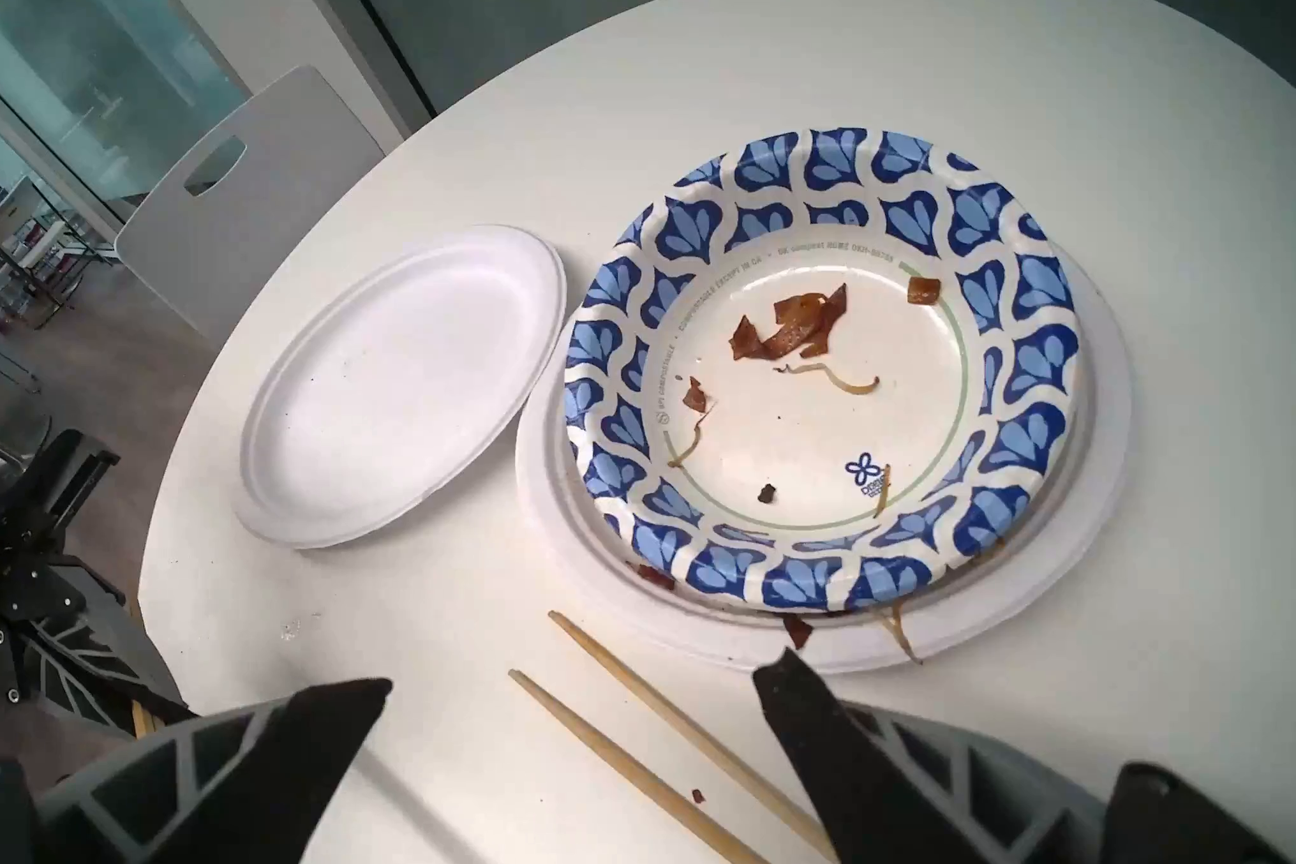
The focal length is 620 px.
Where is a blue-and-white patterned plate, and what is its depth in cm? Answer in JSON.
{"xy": [811, 210], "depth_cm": 23.8}
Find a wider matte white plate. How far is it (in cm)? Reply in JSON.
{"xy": [420, 364], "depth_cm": 40.1}
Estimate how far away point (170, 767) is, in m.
0.072
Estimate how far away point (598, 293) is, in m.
0.254
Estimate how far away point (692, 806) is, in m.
0.209
